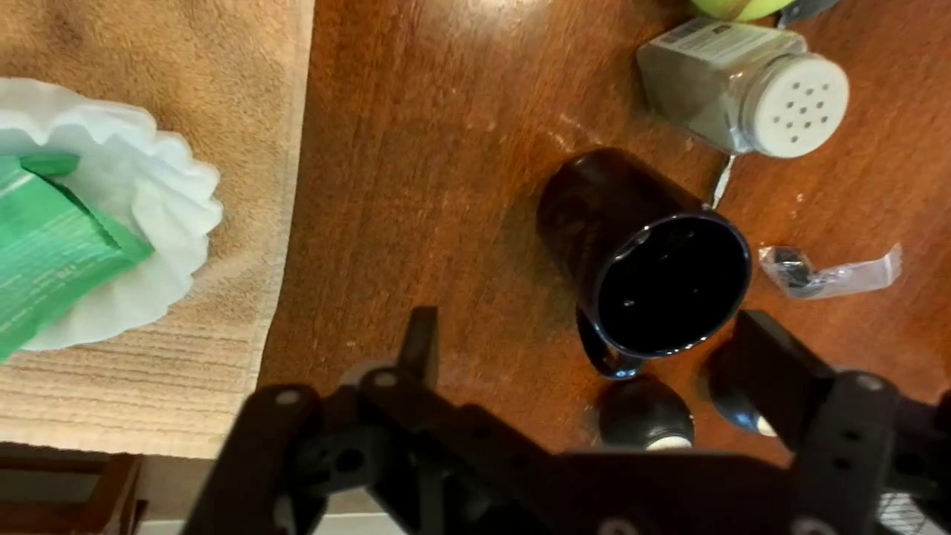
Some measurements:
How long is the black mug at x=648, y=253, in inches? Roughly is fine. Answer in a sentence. At its longest, the black mug at x=648, y=253 measures roughly 5 inches.
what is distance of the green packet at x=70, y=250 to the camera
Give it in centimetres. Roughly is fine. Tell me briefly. The depth of the green packet at x=70, y=250 is 26 centimetres.
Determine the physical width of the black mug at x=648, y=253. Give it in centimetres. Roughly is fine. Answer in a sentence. A gripper closing on the black mug at x=648, y=253 needs an opening of about 7 centimetres.
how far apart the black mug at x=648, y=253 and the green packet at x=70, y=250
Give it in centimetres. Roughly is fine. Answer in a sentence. The direct distance between the black mug at x=648, y=253 and the green packet at x=70, y=250 works out to 30 centimetres.
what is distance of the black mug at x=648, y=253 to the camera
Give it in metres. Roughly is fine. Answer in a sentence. The distance from the camera to the black mug at x=648, y=253 is 0.32 metres.
